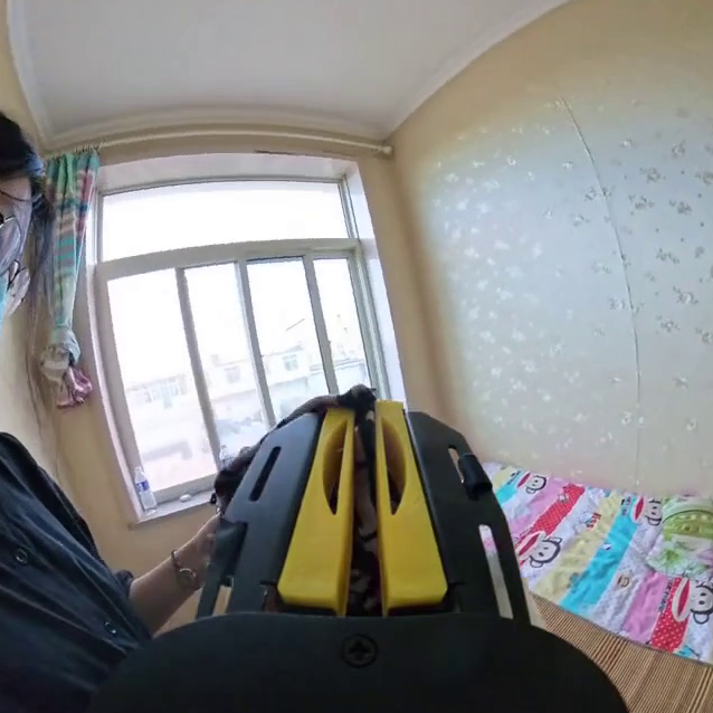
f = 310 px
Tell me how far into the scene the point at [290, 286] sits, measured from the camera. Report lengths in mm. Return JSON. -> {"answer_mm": 1832}
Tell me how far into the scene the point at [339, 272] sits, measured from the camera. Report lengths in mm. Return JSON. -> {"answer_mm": 2024}
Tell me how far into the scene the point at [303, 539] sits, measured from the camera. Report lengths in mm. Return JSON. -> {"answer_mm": 63}
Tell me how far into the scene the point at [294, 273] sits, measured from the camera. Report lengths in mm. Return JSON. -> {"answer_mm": 1864}
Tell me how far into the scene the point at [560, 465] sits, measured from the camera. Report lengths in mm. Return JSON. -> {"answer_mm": 1243}
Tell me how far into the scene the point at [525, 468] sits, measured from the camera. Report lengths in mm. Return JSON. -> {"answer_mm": 1419}
